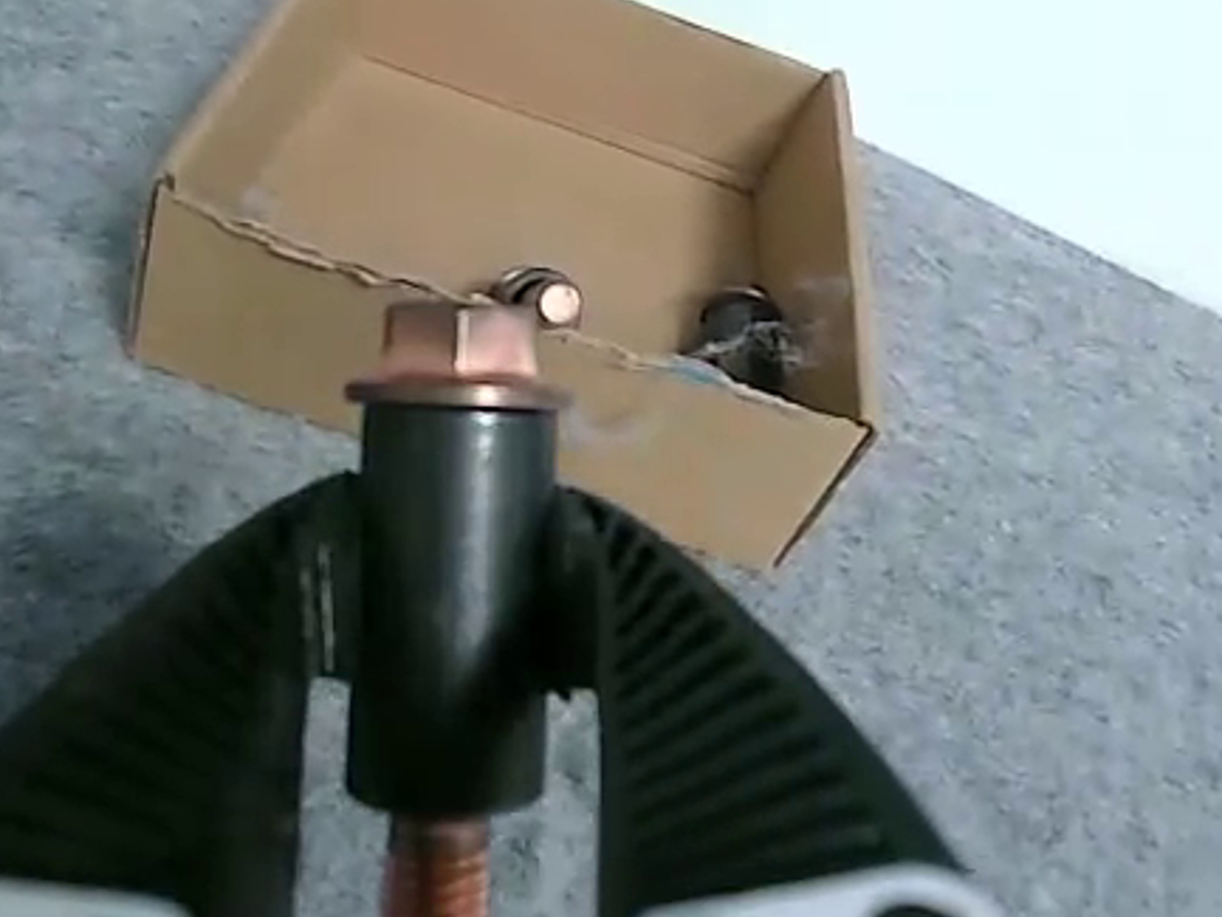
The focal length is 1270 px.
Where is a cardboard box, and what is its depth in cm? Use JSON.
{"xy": [444, 117], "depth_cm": 37.9}
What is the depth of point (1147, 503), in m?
0.346
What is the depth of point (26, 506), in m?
0.238
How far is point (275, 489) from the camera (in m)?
0.258
